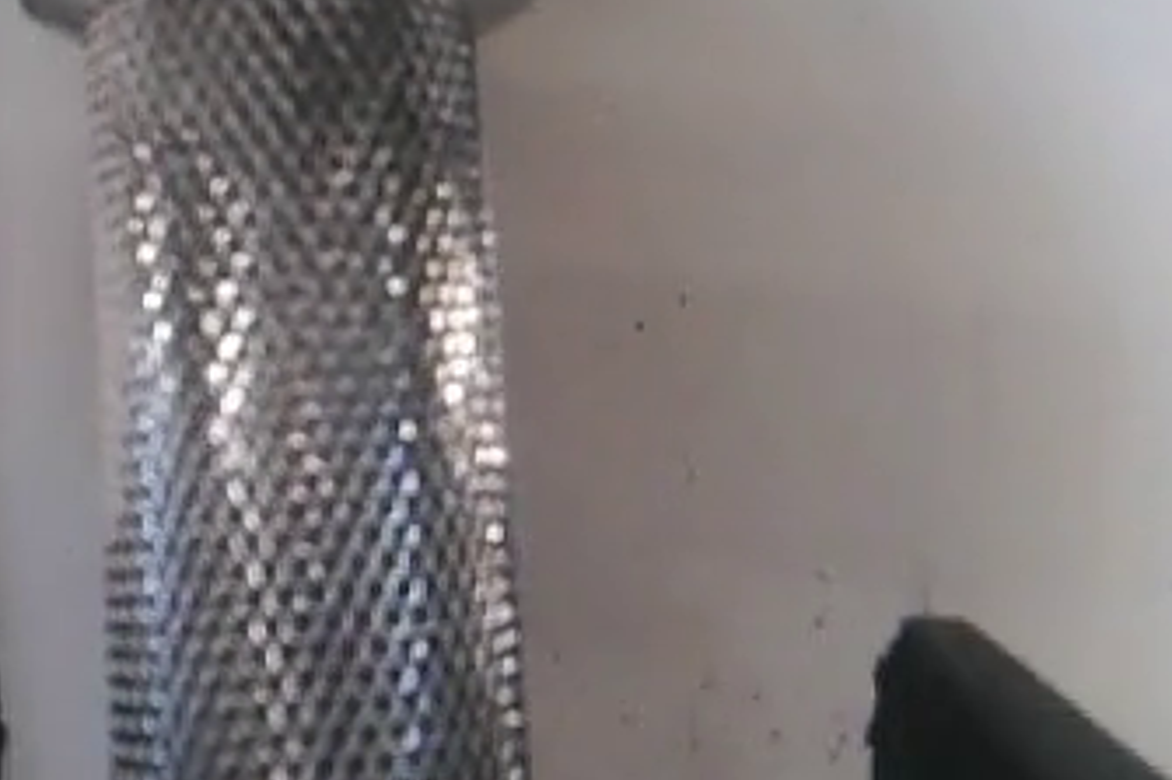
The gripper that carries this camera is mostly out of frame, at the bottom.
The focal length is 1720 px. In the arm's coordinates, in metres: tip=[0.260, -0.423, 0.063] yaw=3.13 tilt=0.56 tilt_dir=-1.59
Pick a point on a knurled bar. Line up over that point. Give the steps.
Knurled bar: at (299, 578)
Spot straight below the gripper: (437, 745)
Error right in the picture ~ -0.008 m
Error up in the picture ~ 0.010 m
Picture right, in the arm's axes = (cos(yaw), sin(yaw)) = (cos(3.13), sin(3.13)) = (-1.000, 0.012)
Picture up, in the arm's axes = (-sin(yaw), cos(yaw)) = (-0.012, -1.000)
Move = error right * picture right + error up * picture up = -0.008 * (-1.000, 0.012) + 0.010 * (-0.012, -1.000) = (0.008, -0.010) m
Target = tip + move = (0.260, -0.423) + (0.008, -0.010) = (0.268, -0.433) m
Distance to move = sqrt(0.008**2 + (-0.010)**2) = 0.013 m
Lined up to begin with (within 0.02 m)? 0.013 < 0.02, so yes
